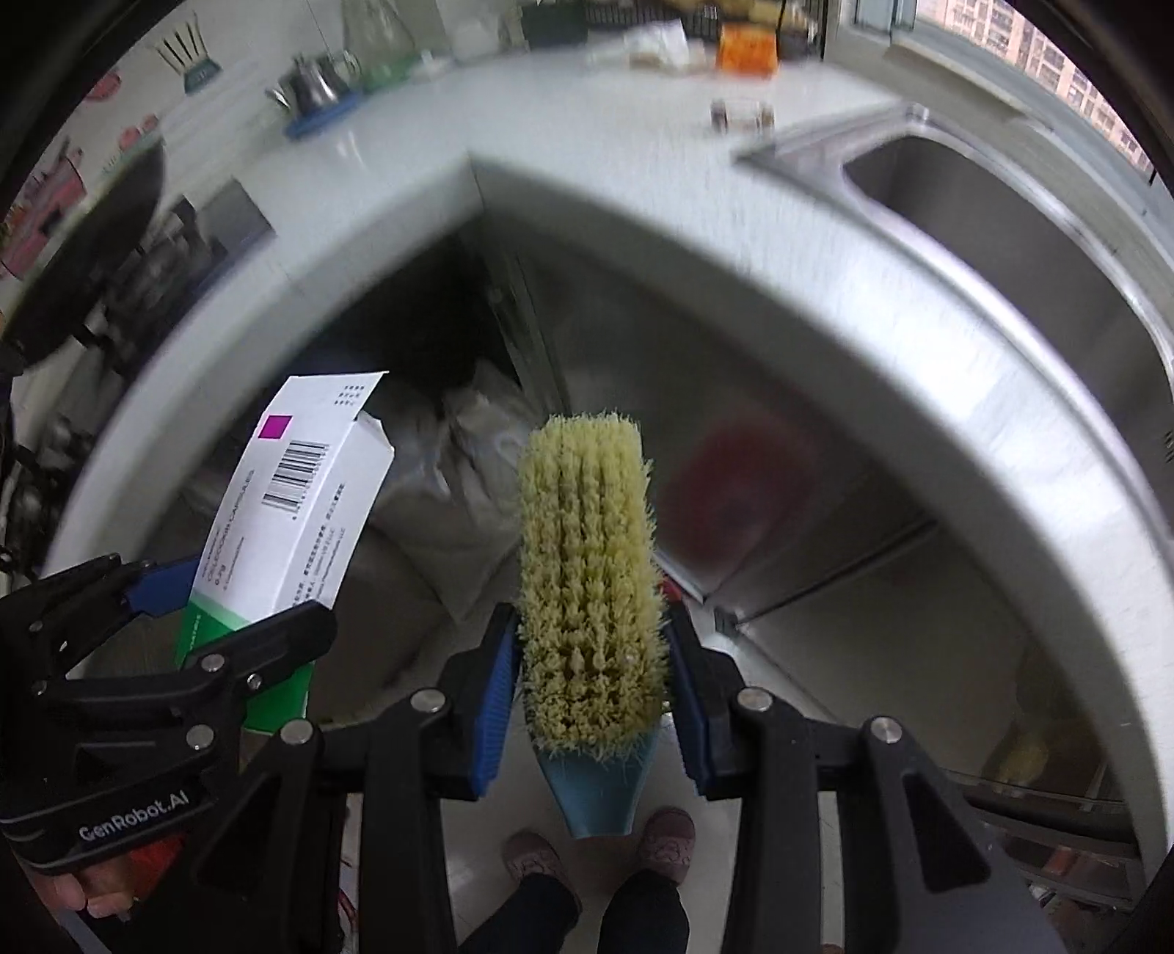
(1) How wide is the scrubbing brush where the fingers would close on it? Report lengths in millimeters. Just the number.
Solution: 34
